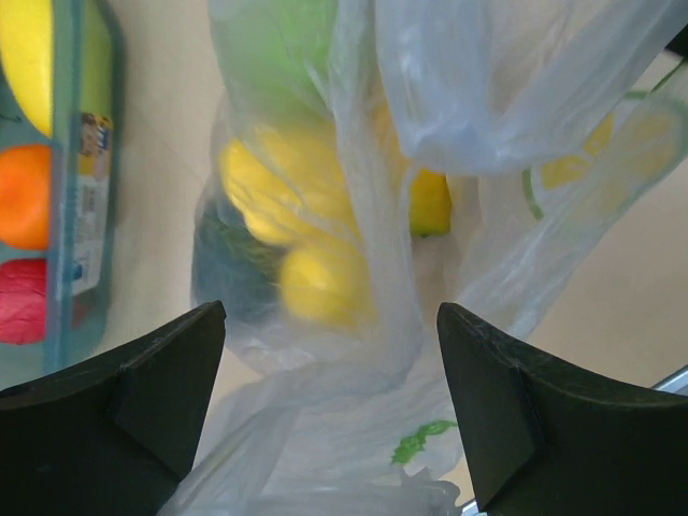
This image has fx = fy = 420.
Seen from the camera, which is farther off, the bag located at <333, 430> or point <97, 19>? Reply in plain English.
Answer: The bag located at <333, 430>, by depth.
How much is the distance from the bag located at <333, 430> to point <41, 95>? Reply in plain English.
Answer: 31.0cm
So is point <496, 98> further from the camera than 50cm, would you say?
Answer: nope
Does point <376, 477> appear closer to the camera than point <86, 88> in this picture?
Answer: nope
What's the range from the camera to point <41, 95>? Reply in plain English.
Answer: Close to 26.4cm.
I want to know how far point <159, 277> is from the camera. Reply in plain English.
Answer: 34.0cm, roughly.
Please report the distance between the lens and point <226, 132>. Reply in plain English.
Answer: That's 30.4cm.
